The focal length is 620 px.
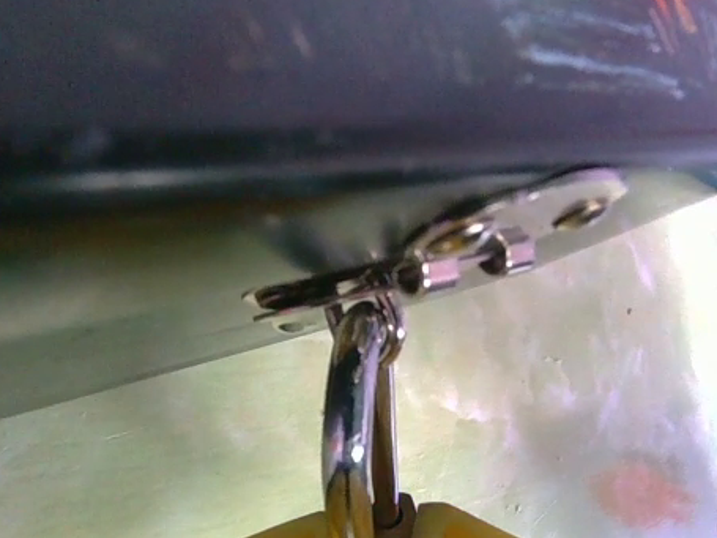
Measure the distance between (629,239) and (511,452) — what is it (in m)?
0.128

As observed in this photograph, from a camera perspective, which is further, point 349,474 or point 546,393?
point 546,393

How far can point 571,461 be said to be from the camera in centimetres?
21.9

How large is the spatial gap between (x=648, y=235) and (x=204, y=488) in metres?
0.241

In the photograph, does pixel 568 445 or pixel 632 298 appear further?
pixel 632 298

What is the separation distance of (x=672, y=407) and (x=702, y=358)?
4.6 centimetres

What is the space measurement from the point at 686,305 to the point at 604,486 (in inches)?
4.71

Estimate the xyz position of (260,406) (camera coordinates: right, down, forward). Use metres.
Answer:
(-0.023, 0.032, 0.144)

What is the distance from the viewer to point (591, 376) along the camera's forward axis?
23.7 cm

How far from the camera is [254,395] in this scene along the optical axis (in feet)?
0.472

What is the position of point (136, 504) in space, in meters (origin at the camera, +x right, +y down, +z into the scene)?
(-0.045, 0.047, 0.122)

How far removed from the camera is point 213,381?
13.8 centimetres

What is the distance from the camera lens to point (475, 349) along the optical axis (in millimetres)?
196

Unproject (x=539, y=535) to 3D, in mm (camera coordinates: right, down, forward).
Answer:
(61, 89, 200)

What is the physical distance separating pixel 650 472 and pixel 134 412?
219 mm

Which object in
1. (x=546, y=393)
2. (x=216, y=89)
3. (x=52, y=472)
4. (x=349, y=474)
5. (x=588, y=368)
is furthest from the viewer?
(x=588, y=368)

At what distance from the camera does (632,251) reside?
10.87 inches

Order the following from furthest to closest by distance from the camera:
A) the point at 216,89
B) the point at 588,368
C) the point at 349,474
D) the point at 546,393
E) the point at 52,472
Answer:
the point at 588,368, the point at 546,393, the point at 52,472, the point at 349,474, the point at 216,89

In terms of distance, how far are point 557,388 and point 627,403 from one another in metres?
0.052

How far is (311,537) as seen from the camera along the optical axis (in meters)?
0.079

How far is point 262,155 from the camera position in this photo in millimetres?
40

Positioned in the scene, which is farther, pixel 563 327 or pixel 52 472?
pixel 563 327

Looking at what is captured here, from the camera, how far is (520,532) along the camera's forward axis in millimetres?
194
